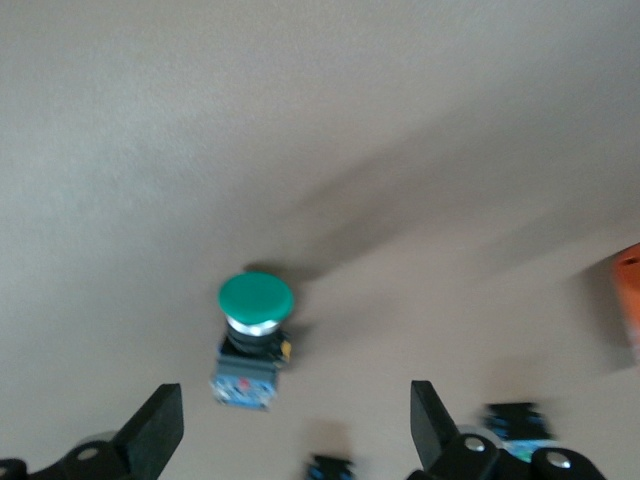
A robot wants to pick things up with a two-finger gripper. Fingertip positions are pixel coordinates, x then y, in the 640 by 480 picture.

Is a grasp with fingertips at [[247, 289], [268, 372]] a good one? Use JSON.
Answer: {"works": false, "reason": "too_narrow"}

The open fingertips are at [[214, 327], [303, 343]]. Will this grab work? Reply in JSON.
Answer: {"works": true}

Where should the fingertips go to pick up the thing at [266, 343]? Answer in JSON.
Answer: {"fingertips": [[206, 325], [310, 341]]}

